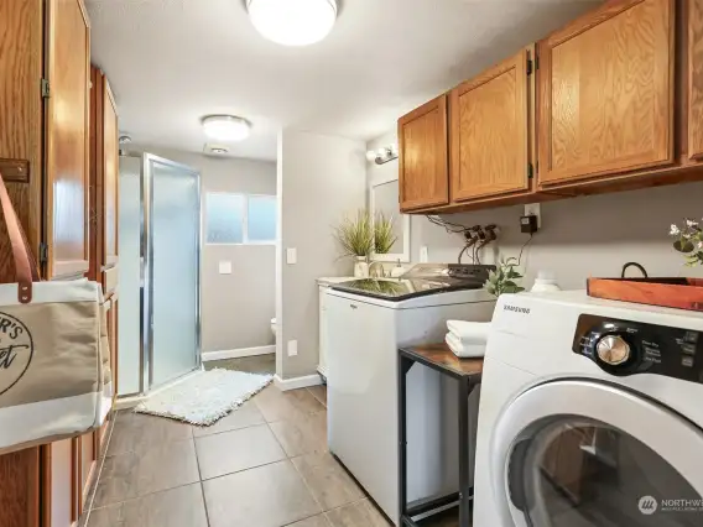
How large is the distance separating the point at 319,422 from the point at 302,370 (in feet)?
2.26

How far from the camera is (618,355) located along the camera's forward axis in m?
0.69

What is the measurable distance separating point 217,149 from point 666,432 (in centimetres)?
366

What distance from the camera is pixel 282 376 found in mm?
2961

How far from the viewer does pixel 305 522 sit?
152 centimetres

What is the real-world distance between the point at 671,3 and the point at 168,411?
10.6 feet

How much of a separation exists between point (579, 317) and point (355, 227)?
2.50 meters

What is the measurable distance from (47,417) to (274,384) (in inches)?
94.9

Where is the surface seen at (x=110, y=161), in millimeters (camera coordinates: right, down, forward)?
(-1421, -601, 2003)

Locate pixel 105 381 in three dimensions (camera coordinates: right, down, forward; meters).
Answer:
(-0.70, 0.33, 0.96)

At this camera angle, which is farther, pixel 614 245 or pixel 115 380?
pixel 115 380

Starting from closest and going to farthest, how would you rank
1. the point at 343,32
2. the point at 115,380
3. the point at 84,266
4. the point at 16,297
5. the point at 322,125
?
the point at 16,297 < the point at 84,266 < the point at 343,32 < the point at 115,380 < the point at 322,125

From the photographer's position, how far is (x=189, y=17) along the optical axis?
1.50 metres

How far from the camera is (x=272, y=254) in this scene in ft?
13.4

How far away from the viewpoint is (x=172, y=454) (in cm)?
198

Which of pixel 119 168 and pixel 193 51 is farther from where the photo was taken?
pixel 119 168

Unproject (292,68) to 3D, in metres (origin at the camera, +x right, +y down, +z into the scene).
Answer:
(-0.33, -1.09, 1.95)

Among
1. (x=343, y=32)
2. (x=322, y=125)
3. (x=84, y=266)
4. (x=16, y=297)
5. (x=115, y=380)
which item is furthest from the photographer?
(x=322, y=125)

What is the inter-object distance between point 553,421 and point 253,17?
1.70 m

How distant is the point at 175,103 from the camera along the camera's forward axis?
2.37 metres

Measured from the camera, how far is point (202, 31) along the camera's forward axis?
1596 mm

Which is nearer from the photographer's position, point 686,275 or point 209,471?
point 686,275

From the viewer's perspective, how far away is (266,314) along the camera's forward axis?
4024mm
